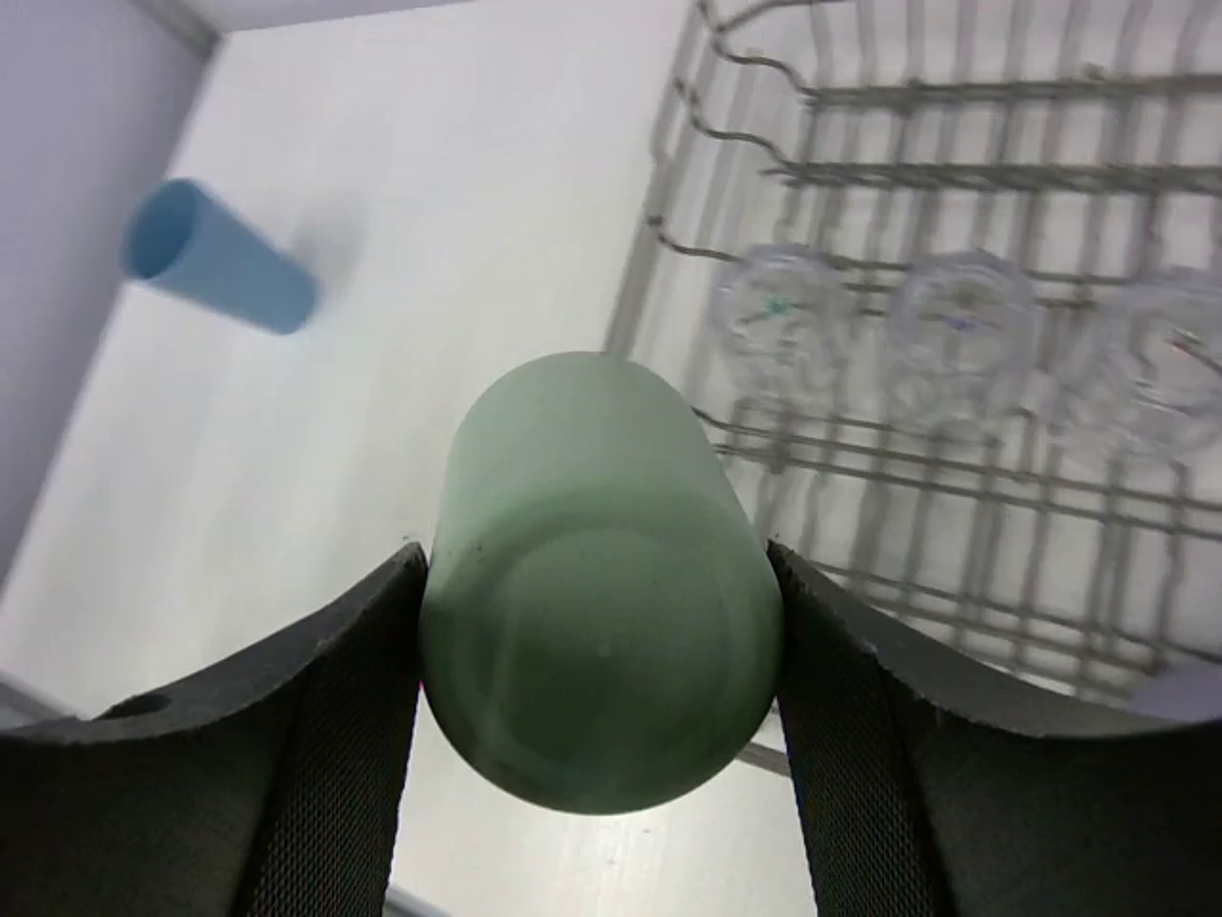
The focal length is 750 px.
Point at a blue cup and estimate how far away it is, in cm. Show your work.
Pixel: (249, 291)
Endpoints: (206, 307), (239, 221)
Size in the image = sqrt((239 - 206)^2 + (307 - 221)^2) = 92 px
Actual size: about 7.1 cm
Depth = focal length * actual size / size in the image = 750 * 7.1 / 92 = 57.9 cm
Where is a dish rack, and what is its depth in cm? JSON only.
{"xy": [875, 132], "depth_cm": 48.2}
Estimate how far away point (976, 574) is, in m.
0.39
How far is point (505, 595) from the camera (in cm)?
10.9
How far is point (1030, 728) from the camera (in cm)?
6.1
